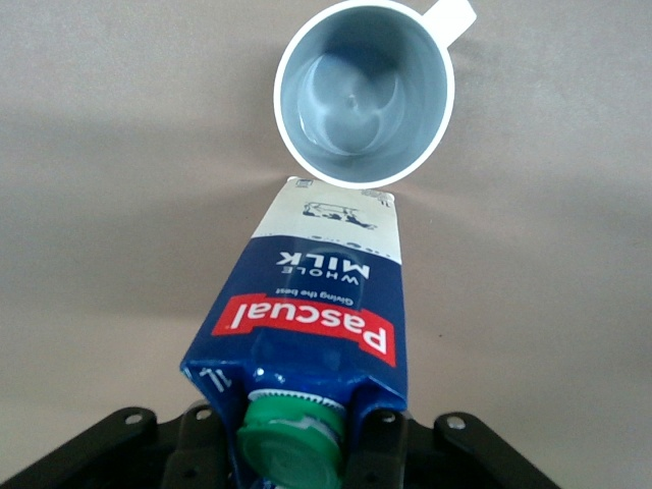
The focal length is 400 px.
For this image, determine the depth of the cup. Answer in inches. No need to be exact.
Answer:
Looks like 10 inches.
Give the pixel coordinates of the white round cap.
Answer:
I don't see a white round cap.
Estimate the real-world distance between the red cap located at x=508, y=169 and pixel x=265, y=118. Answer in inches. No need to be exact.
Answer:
This photo doesn't show any red cap.
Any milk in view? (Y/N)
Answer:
Y.
